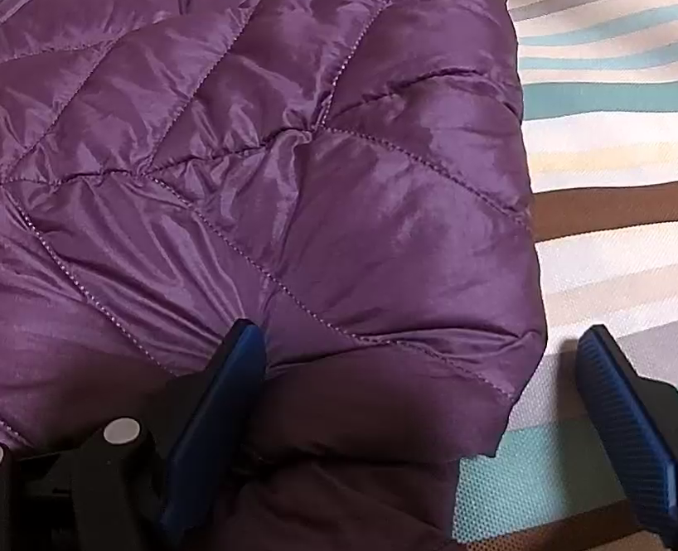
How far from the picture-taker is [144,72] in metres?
0.146

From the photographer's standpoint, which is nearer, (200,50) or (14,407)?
(14,407)

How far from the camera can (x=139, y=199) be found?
12.4 centimetres

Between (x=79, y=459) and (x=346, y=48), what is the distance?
0.126 m

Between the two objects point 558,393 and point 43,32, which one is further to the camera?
point 43,32

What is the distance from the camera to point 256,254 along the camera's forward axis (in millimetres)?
117

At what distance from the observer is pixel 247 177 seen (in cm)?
12.4

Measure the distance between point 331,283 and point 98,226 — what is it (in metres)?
0.064

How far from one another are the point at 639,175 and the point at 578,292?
52 millimetres

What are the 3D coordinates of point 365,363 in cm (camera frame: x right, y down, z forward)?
(0.5, 1.7, 9.8)

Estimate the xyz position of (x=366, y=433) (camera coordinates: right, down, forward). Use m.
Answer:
(0.004, 0.029, 0.092)

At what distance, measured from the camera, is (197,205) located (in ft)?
0.408

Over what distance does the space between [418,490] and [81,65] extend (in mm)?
171

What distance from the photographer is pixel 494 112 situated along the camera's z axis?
120 mm

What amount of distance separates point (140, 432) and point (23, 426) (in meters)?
0.048

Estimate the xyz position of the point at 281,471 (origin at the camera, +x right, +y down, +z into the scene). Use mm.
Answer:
(-12, 39, 96)

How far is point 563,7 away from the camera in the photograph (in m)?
0.176

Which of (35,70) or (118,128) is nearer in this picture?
(118,128)

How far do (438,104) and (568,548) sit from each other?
10.7 cm

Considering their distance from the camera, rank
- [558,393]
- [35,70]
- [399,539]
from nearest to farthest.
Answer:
[399,539] → [558,393] → [35,70]

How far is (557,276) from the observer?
0.411 ft

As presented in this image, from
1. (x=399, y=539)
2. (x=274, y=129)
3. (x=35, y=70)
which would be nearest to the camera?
(x=399, y=539)

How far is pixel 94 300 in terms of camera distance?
0.115 metres
